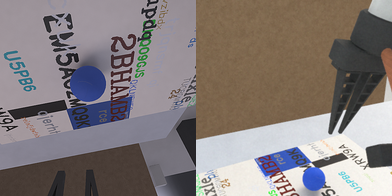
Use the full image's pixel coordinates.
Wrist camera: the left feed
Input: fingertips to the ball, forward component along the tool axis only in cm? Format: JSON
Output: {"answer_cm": 8.5}
